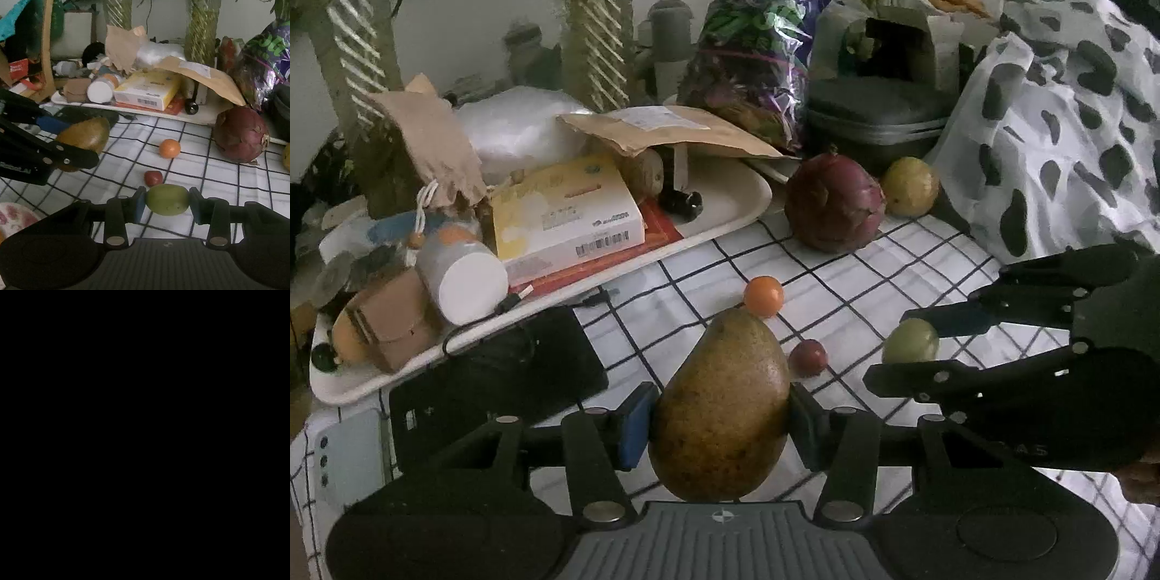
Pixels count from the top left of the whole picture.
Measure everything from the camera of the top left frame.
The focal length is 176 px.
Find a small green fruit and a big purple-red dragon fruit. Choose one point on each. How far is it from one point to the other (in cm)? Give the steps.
Small green fruit: pixel (167, 200), depth ≈ 12.8 cm
Big purple-red dragon fruit: pixel (241, 135), depth ≈ 19.9 cm
Offset across the image ≈ 10.4 cm
Depth offset = 19.9 - 12.8 = 7.1 cm
Total distance = √(offset across the image² + depth offset²) = √(10.4² + 7.1²) = 12.6 cm
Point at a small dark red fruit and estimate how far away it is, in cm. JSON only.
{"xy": [153, 177], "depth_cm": 20.3}
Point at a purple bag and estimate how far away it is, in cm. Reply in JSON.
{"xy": [275, 55], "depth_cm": 24.1}
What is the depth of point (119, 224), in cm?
6.8
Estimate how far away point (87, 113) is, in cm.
31.0
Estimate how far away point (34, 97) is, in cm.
59.3
